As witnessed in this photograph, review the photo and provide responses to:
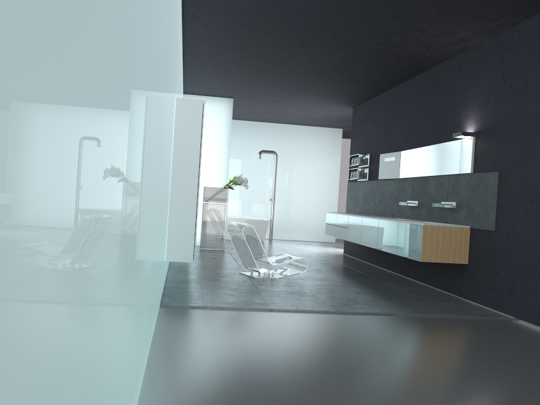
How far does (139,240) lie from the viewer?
2.72m

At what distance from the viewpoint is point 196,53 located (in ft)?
32.6

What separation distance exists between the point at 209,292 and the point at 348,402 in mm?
4002

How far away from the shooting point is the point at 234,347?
4857 millimetres

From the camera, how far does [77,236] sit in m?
1.10

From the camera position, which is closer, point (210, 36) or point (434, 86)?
point (210, 36)

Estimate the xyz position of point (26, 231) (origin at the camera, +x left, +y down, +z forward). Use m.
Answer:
(0.32, 0.04, 0.74)

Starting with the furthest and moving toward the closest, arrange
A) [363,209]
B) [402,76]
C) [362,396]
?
[363,209] → [402,76] → [362,396]

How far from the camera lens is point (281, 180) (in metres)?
18.2

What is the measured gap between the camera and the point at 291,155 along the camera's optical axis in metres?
18.3

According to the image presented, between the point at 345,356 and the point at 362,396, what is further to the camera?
the point at 345,356

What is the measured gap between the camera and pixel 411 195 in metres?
10.4

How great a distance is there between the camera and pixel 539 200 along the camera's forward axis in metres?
6.72

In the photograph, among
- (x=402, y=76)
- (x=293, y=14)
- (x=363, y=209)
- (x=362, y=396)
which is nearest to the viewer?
(x=362, y=396)

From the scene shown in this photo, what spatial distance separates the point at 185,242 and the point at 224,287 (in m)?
0.90

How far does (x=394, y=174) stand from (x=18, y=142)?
35.9 feet

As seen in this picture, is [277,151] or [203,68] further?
[277,151]

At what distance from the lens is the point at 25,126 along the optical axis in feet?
2.31

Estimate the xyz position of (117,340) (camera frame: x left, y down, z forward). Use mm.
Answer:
(544, 492, 1999)

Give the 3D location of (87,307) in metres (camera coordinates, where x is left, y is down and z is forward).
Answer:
(0.42, 0.24, 1.28)

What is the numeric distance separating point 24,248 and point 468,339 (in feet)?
18.8

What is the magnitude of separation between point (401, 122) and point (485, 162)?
3.41 meters

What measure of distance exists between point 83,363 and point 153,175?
235 centimetres
